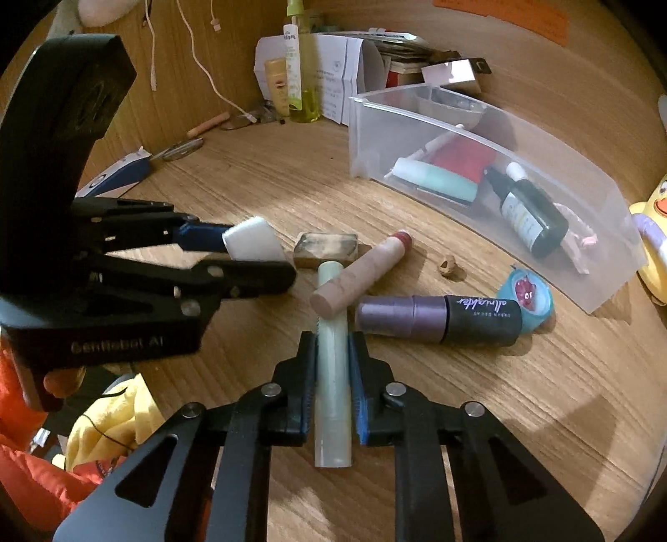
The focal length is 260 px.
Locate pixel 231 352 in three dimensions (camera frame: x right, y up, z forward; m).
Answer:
(-0.053, -0.041, 0.128)

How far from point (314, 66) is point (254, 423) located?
395mm

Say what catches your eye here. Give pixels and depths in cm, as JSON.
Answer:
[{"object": "pink tube", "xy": [360, 270], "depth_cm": 13.1}, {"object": "blue round tin", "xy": [527, 296], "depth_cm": 12.1}, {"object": "pale green tube", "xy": [332, 396], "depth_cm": 9.9}, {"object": "smudged block", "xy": [325, 248], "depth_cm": 15.7}, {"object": "purple bottle", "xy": [437, 319], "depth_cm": 11.1}]

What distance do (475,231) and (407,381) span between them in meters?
0.13

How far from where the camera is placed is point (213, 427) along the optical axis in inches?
2.50

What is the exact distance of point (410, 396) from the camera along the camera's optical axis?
0.07 m

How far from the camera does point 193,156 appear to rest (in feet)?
0.97

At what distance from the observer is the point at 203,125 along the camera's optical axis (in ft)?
1.12

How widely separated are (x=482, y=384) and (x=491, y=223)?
0.12 meters

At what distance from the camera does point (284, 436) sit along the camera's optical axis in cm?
6.4

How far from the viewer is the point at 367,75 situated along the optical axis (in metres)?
0.24

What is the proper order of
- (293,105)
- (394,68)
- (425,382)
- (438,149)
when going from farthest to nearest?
(293,105), (394,68), (438,149), (425,382)

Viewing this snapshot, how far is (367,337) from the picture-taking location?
0.433 feet

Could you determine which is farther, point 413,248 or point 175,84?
point 175,84

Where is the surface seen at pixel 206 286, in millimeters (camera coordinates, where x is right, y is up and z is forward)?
(-47, -4, 90)

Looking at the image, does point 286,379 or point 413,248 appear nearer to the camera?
point 286,379

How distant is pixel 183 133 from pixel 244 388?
0.41 meters

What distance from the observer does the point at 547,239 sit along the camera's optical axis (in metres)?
0.13
